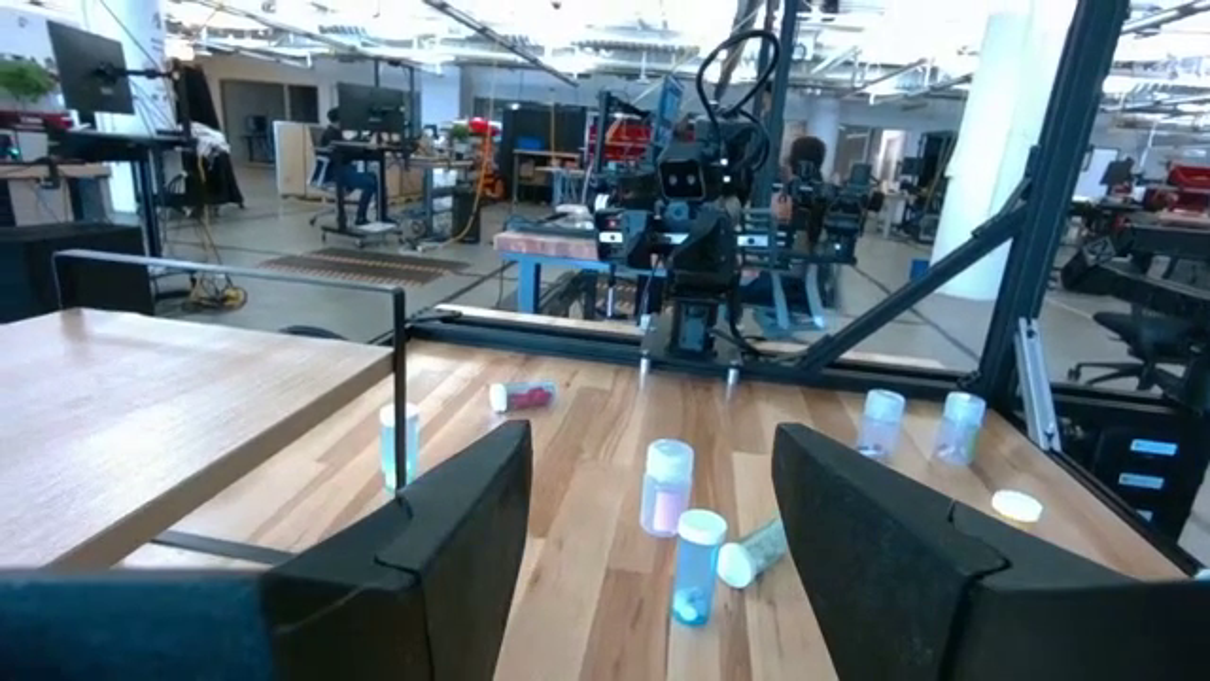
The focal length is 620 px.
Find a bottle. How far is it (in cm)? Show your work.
Location: (670, 454)
Endpoints: (662, 536), (671, 440)
Span in pixels = √((671 − 662)² + (536 − 440)²) = 96 px
Real span ≈ 6.8 cm
Distance from the camera = focal length × real span ÷ span in pixels = 620 × 6.8 ÷ 96 = 43.9 cm
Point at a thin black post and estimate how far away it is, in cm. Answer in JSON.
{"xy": [1093, 31], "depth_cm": 59.1}
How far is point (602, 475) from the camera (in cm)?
50.6
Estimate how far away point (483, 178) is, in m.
4.507
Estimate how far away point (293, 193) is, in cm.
471.6
